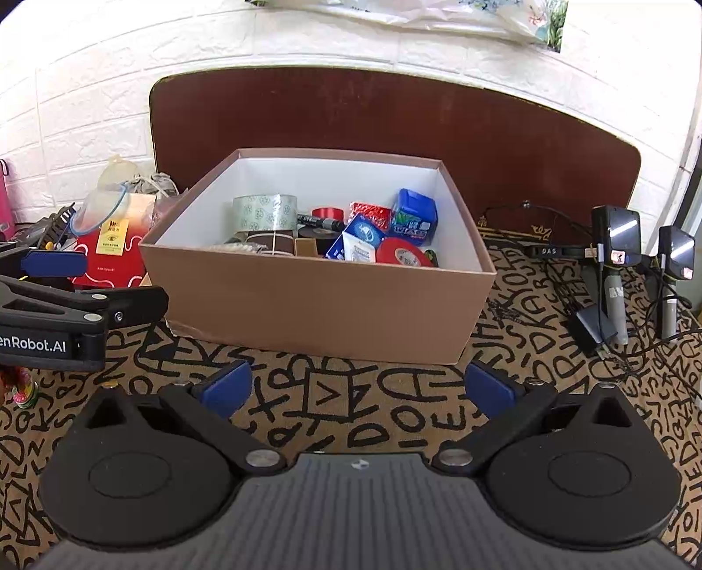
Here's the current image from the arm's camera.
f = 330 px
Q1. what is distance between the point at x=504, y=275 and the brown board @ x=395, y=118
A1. The brown board @ x=395, y=118 lies at a distance from the point at x=504, y=275 of about 254 millimetres.

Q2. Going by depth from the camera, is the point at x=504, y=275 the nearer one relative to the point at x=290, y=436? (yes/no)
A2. no

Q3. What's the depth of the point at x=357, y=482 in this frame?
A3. The distance from the camera to the point at x=357, y=482 comes out to 53 millimetres.

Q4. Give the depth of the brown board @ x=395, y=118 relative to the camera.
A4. From where the picture was taken, the brown board @ x=395, y=118 is about 392 millimetres away.

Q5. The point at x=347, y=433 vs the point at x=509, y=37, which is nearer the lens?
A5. Comparing how far the point at x=347, y=433 and the point at x=509, y=37 are from the camera, the nearer is the point at x=347, y=433.

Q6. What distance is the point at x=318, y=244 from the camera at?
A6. The distance from the camera to the point at x=318, y=244 comes out to 377 millimetres.

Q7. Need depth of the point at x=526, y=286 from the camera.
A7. The point at x=526, y=286 is at a depth of 388 millimetres.

